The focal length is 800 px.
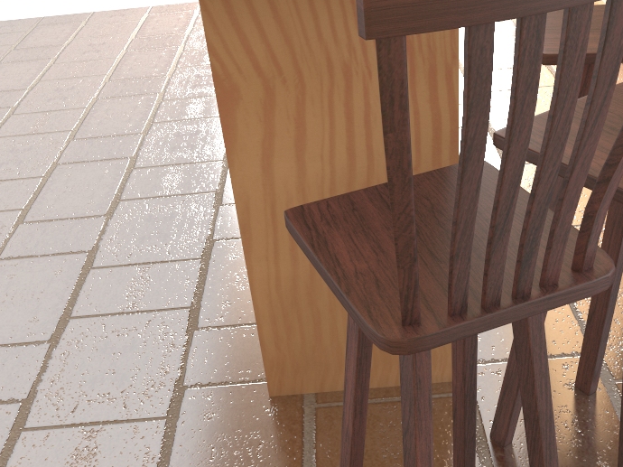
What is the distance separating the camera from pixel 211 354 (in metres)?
2.43

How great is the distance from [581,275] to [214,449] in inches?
49.7

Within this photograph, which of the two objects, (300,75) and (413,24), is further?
(300,75)

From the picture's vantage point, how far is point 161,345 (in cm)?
249

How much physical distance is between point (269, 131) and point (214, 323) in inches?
36.4

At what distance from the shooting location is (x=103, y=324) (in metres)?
2.62

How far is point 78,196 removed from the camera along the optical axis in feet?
11.3

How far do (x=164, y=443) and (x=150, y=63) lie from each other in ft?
10.7

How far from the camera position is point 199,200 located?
3312 mm

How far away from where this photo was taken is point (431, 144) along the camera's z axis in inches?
72.7

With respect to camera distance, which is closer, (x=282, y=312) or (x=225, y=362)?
(x=282, y=312)

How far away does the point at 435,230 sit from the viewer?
1271mm

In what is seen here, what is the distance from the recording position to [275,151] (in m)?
1.85

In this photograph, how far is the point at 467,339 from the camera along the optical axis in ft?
5.00

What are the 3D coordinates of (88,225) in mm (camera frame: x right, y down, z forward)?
(-886, -31, 3222)

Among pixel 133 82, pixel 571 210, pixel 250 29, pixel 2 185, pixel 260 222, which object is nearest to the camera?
pixel 571 210

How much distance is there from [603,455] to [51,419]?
58.5 inches

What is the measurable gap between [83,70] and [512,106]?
4429mm

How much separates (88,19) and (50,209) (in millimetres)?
2985

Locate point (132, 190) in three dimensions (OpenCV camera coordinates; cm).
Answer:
(-76, -18, 345)

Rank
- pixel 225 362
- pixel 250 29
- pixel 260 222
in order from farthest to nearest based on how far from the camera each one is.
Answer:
pixel 225 362, pixel 260 222, pixel 250 29

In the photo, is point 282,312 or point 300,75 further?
point 282,312

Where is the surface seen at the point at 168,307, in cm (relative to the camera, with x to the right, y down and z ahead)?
(-48, 25, 267)
